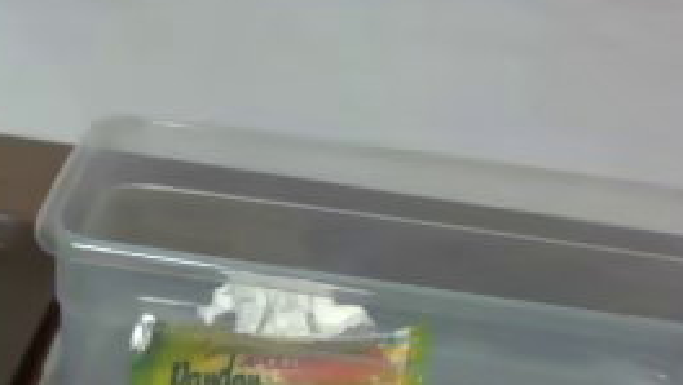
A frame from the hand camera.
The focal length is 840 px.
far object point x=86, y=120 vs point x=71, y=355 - Point x=86, y=120
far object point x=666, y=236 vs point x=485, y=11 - Point x=485, y=11
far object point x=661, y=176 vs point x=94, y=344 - Point x=661, y=176
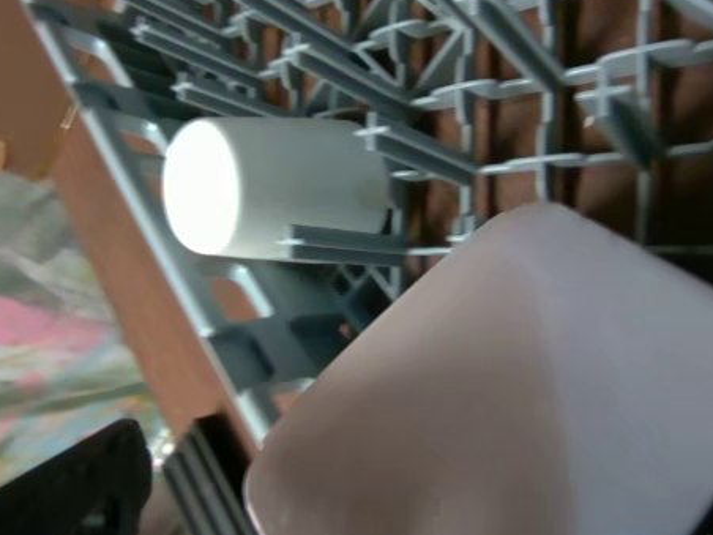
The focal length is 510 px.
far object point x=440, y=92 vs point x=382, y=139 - Point x=440, y=92
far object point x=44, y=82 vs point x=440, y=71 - Point x=44, y=82
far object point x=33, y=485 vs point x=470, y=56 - Point x=470, y=56
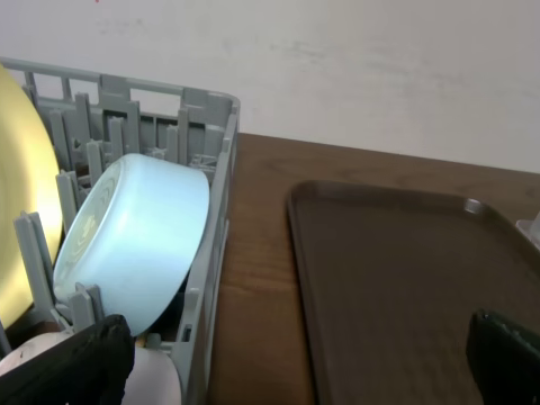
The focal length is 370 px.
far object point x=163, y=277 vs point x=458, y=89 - Point x=458, y=89
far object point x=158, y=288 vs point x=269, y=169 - Point x=269, y=169
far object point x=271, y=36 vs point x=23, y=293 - Point x=271, y=36
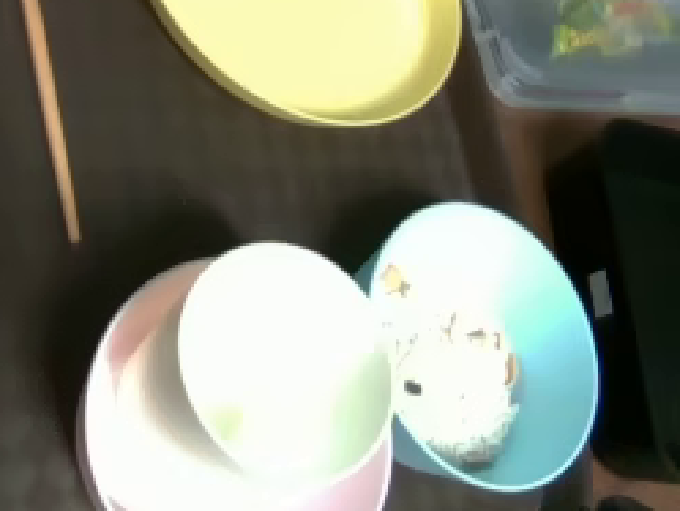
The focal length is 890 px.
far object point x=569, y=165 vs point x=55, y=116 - Point x=569, y=165
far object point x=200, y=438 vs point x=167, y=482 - Point x=167, y=482
